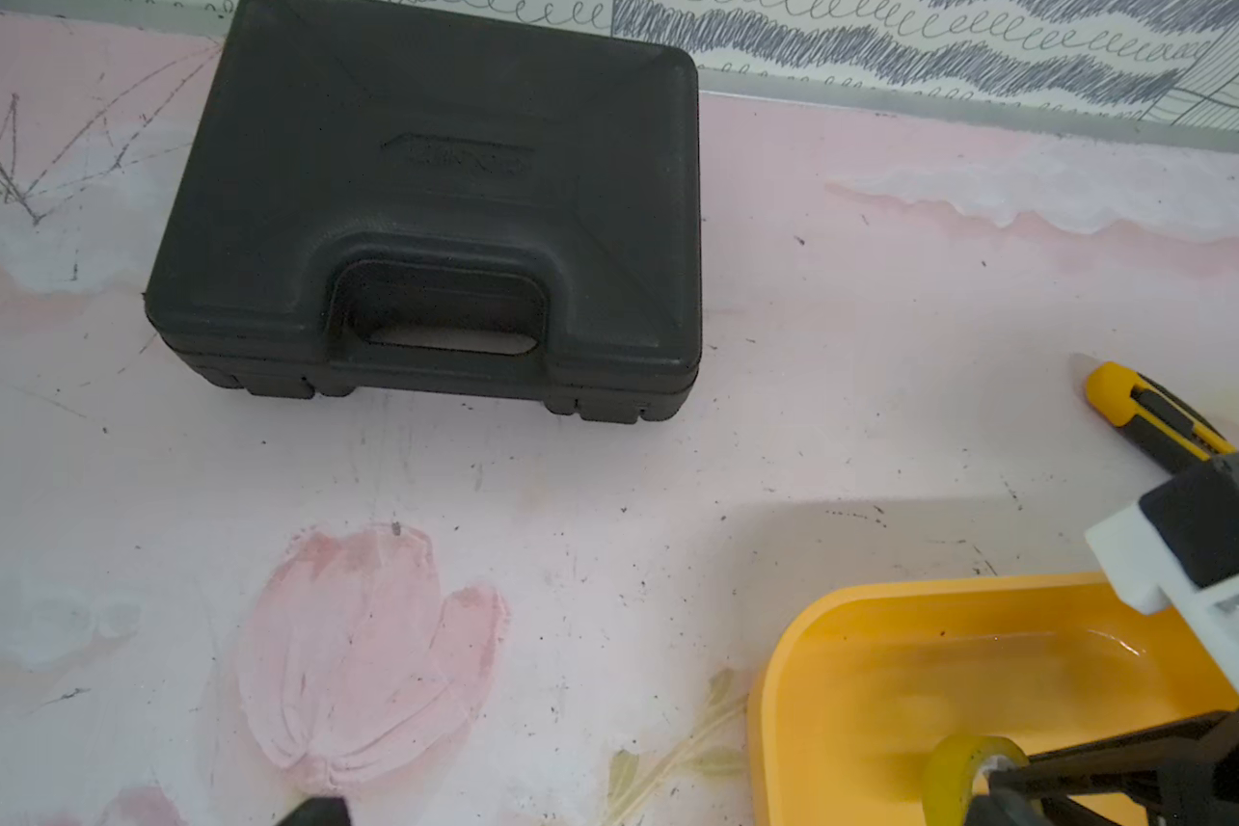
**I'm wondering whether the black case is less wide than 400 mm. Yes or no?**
yes

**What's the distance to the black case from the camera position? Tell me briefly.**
About 299 mm.

